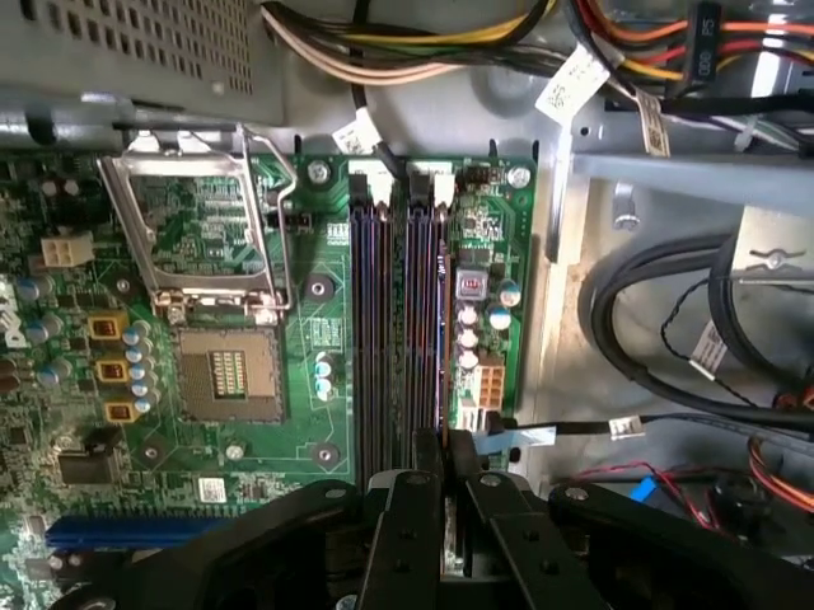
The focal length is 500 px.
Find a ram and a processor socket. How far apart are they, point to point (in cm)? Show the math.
Ram: at (440, 345), depth ≈ 19.0 cm
Processor socket: at (229, 367), depth ≈ 20.2 cm
Offset in the image plane ≈ 8.5 cm
Depth offset = 20.2 - 19.0 = 1.2 cm
Straight-line distance = sqrt(offset in the image plane^2 + depth offset^2) = sqrt(8.5^2 + 1.2^2) = 8.6 cm
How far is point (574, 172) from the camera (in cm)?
17.9
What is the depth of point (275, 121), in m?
0.169
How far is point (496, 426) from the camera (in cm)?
19.7
